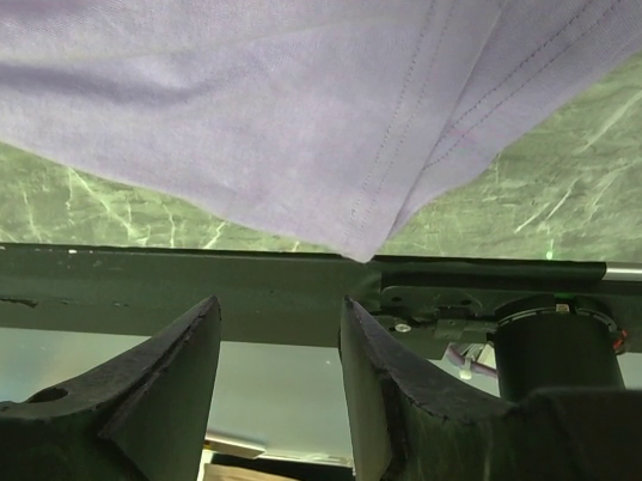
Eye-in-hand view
Centering the tool tip on the cloth at pixel (307, 103) calls for a sideways translation of 10mm to the right.
From the lens, the cloth at pixel (307, 103) is about 184mm away.
